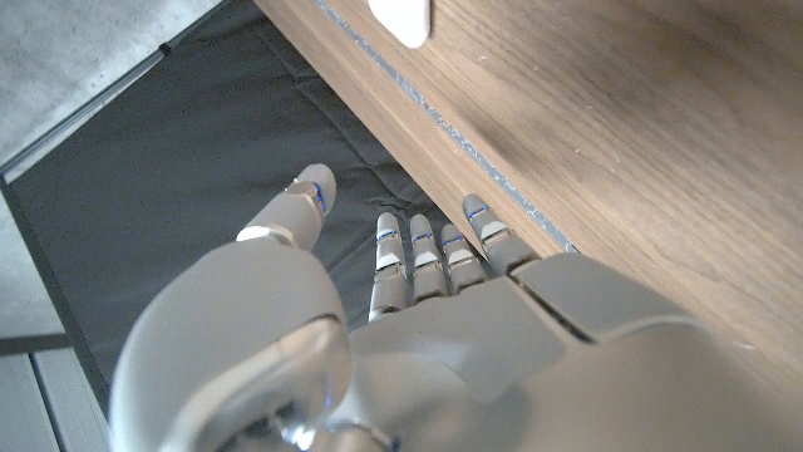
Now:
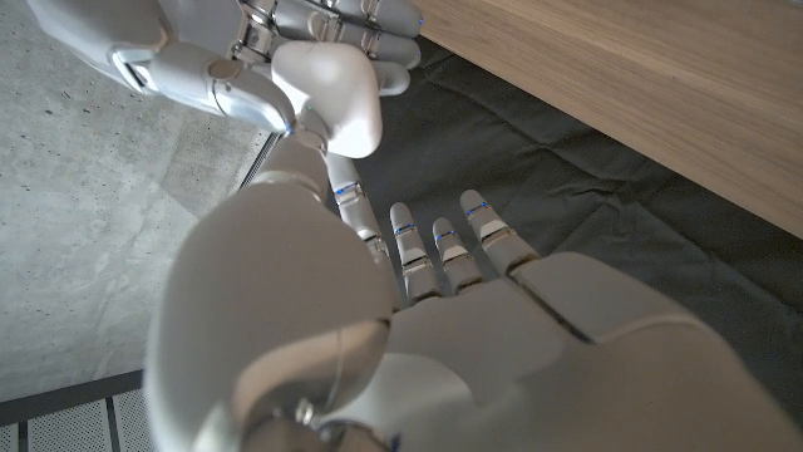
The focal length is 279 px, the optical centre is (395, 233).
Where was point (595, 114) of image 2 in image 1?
[394, 151]
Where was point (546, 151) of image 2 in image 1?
[369, 170]
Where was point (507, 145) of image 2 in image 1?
[344, 158]
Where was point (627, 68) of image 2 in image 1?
[394, 122]
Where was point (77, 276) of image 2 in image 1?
out of view
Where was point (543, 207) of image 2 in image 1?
[360, 211]
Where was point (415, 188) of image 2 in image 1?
[267, 176]
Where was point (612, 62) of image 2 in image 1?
[388, 115]
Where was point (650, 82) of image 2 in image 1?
[404, 134]
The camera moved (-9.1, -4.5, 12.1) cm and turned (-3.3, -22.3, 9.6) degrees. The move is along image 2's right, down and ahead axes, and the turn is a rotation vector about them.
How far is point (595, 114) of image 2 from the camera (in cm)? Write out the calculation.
Match in image 1: (394, 151)
Lens distortion: small, but non-square pixels can throw off triangulation
Depth ≈ 36.8 cm
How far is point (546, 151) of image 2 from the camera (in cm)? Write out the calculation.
Match in image 1: (369, 170)
Lens distortion: small
Without the rotation = (369, 170) rotated by (3.3, 22.3, -9.6) degrees = (468, 146)
Shift in x = 468 − 546 = -78 px
Pixels from centre = 468 − 395 = 73 px
Depth = (focal length × move right − pixels from centre × move ahead) ÷ shift = (279 × (-9.1) − 73 × 12.1) ÷ (-78) = (-2538.9 − 883.3) ÷ (-78) = -3422.2 ÷ (-78) = 43.9 cm
